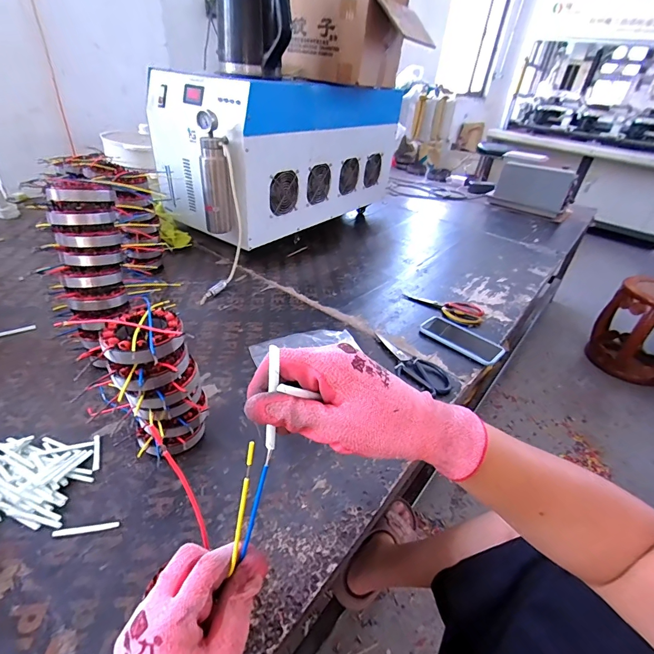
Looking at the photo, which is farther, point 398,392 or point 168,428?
point 168,428

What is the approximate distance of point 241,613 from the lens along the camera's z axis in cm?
24.6

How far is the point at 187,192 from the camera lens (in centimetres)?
102.8

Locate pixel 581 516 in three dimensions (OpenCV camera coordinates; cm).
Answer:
(18.3, 13.6, 26.6)

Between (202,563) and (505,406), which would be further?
(505,406)

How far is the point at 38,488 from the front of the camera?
0.440 meters

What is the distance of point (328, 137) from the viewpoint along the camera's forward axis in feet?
3.458

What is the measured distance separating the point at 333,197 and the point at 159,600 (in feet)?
3.724

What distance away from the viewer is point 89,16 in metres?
1.224

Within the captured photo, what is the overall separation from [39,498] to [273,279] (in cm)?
63.6

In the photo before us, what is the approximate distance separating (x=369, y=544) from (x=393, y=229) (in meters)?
1.041

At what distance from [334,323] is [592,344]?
1442 mm

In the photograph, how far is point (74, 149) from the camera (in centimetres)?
131.2

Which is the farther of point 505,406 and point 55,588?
point 505,406

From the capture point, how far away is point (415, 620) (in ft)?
2.794

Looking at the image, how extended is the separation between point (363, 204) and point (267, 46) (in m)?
0.643

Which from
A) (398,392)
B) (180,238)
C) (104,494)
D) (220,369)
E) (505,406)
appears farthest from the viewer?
(505,406)

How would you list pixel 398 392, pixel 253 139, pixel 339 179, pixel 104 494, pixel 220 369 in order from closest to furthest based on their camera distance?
pixel 398 392
pixel 104 494
pixel 220 369
pixel 253 139
pixel 339 179

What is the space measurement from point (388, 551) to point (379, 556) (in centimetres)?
2.4

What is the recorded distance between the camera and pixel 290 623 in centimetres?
36.6

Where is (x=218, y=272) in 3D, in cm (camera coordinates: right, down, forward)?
(-27.4, -13.8, 93.9)

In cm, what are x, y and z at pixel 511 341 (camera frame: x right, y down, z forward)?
(74.0, 5.8, 149.2)

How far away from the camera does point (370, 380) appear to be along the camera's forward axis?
232 millimetres
